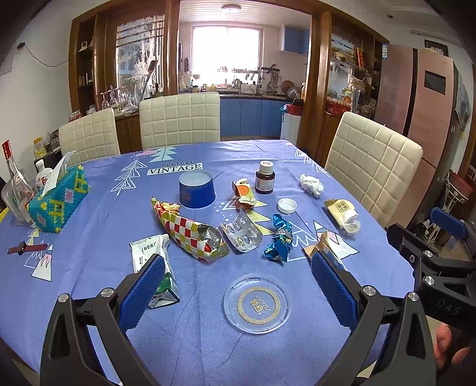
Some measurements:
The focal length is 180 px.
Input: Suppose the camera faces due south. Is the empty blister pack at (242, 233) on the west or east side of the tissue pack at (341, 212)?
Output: East.
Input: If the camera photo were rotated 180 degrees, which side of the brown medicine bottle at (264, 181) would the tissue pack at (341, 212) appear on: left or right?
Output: Left.
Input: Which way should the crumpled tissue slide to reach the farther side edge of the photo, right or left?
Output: Left.
